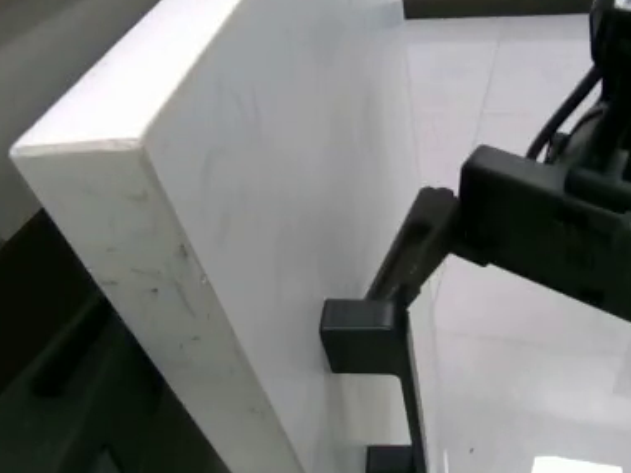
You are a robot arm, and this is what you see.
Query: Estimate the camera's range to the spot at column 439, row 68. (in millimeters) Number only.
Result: 1440
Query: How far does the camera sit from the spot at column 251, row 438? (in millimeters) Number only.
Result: 112
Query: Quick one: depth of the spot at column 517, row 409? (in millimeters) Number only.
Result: 802
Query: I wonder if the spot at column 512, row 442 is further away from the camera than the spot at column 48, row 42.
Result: Yes
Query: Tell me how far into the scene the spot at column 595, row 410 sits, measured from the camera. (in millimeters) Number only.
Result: 769
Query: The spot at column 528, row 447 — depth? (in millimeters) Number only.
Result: 759
